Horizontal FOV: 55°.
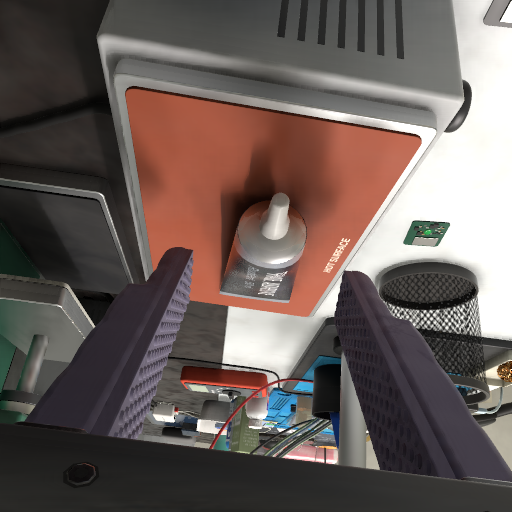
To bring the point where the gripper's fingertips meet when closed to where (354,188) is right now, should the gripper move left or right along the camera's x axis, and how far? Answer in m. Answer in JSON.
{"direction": "right", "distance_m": 0.036}

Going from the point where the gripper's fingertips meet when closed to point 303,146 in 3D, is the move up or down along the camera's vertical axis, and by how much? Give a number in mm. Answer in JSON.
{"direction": "up", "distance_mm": 53}

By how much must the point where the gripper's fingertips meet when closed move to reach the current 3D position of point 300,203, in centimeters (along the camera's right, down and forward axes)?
(1.5, -3.5, 0.4)

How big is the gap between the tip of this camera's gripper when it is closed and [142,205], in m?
0.072

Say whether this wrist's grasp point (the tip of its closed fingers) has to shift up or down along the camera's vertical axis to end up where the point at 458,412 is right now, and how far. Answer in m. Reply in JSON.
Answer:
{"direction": "down", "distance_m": 0.024}

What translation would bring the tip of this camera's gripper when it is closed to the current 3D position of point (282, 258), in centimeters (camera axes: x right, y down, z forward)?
(0.7, -1.2, -0.6)

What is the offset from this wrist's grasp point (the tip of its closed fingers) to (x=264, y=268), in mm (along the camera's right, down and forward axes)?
(0, -7, 11)

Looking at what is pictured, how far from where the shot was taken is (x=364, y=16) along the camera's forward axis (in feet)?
0.576

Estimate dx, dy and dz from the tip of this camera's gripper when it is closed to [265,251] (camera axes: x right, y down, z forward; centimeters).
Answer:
(0.0, -1.5, -0.7)

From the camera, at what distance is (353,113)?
164 millimetres

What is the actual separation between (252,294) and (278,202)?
12.8 cm

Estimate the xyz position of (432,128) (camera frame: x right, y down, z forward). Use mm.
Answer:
(60, -43, 166)

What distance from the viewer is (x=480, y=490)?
7.5 cm

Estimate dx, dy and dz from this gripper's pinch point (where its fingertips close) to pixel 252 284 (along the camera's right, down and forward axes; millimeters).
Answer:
(-6, 3, 59)

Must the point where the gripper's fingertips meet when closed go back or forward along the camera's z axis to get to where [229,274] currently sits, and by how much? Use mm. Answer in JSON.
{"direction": "forward", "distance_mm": 56}

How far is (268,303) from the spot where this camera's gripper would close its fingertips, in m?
0.113

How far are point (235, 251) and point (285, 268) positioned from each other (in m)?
0.024

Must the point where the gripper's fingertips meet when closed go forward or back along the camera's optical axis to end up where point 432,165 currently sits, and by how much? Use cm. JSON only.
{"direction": "forward", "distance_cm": 8.1}

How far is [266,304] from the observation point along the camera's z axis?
32.2 centimetres

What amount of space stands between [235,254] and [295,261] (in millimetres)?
29
